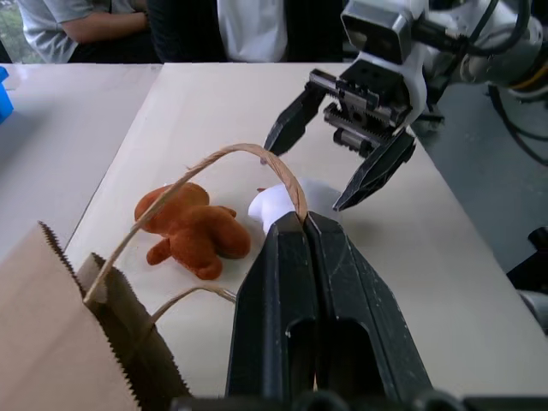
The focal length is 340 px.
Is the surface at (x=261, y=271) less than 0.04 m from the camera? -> No
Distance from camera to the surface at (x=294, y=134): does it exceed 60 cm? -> No
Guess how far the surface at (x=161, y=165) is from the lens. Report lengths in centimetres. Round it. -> About 39 cm
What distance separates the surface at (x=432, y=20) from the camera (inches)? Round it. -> About 9 in
